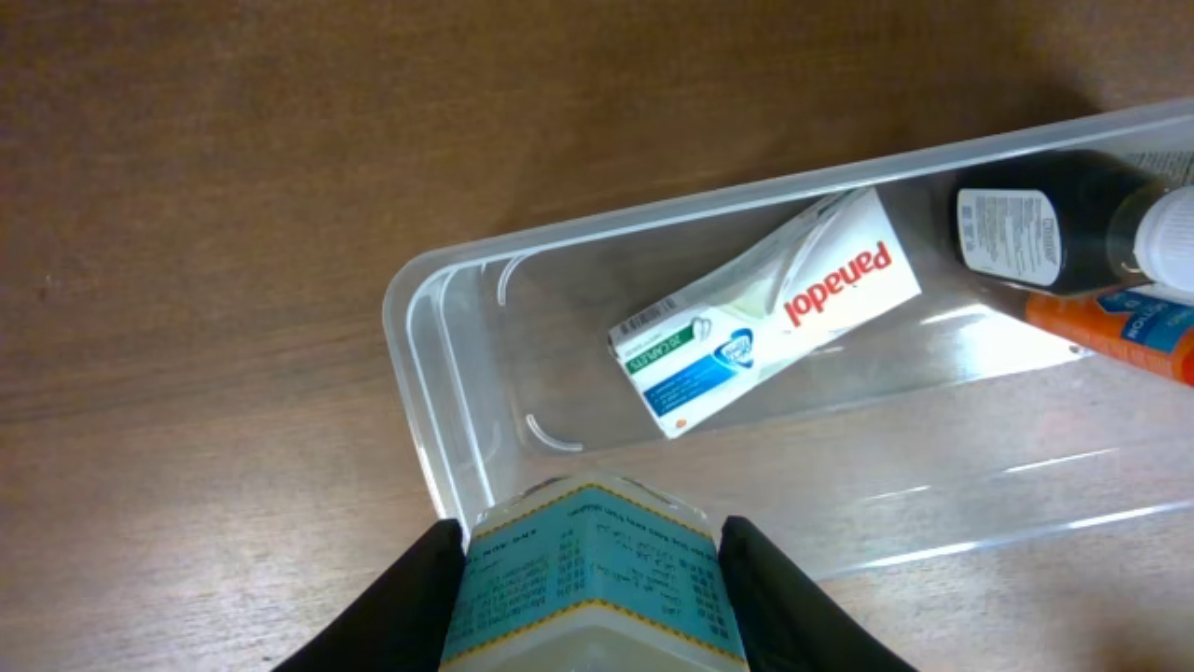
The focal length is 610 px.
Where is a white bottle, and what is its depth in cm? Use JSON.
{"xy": [590, 596], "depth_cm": 6.9}
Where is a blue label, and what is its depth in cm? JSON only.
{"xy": [590, 553], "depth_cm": 7.5}
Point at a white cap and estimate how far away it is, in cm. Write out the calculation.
Pixel: (1163, 251)
Opposite edges: (1164, 196), (1164, 282)
Span in pixels = 282 - 196 = 86 px
Real span ≈ 2.4 cm
Depth = focal length × real span / span in pixels = 610 × 2.4 / 86 = 17.0 cm
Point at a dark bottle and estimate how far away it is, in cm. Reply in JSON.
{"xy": [1071, 226], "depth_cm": 19.8}
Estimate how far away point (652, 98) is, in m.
0.254
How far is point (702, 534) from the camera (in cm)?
9.2
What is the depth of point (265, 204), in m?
0.260
